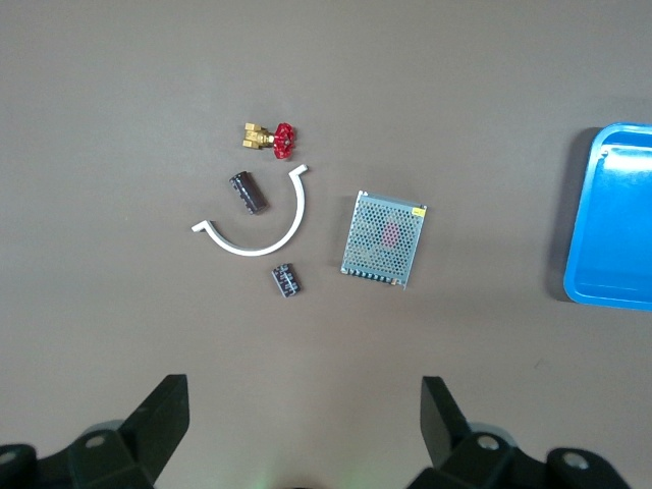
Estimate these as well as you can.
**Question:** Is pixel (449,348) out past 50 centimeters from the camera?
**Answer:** Yes.

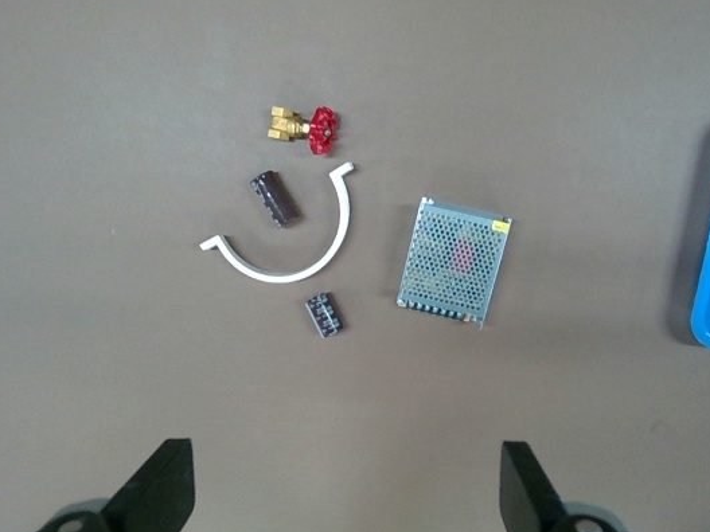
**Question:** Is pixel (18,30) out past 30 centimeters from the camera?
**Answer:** Yes.

